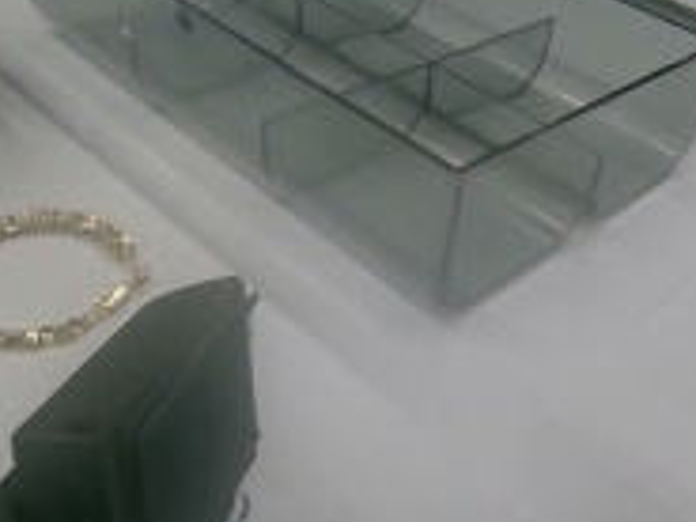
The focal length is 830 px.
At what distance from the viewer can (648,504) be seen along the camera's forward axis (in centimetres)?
15.6

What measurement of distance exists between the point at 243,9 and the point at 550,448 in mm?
192

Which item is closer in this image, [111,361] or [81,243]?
[111,361]

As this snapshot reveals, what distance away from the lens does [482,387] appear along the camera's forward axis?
0.18 m

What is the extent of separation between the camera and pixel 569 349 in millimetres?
188

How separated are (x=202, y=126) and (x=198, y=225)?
34 mm

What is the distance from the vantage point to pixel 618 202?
0.23 metres

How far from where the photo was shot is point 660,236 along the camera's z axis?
0.738 feet

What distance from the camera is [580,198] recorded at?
0.21 m

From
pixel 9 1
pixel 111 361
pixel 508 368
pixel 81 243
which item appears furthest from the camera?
pixel 9 1

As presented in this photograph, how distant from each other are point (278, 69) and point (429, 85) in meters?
0.07

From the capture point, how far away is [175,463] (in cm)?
7.5

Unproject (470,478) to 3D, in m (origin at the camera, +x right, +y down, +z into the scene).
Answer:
(0.025, 0.043, 0.160)

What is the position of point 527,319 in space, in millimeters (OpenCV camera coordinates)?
(44, 14, 196)

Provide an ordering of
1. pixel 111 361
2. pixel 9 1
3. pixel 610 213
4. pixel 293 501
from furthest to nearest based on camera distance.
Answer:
pixel 9 1 > pixel 610 213 > pixel 293 501 > pixel 111 361

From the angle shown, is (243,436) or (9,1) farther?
(9,1)

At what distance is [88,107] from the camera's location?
0.26 metres

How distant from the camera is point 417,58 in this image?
0.29 meters

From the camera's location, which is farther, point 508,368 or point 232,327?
point 508,368

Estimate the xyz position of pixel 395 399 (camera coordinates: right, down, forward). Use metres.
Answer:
(0.011, 0.030, 0.175)

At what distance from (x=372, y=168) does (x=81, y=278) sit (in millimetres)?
73

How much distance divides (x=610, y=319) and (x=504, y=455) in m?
0.05

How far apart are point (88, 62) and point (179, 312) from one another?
20.9cm
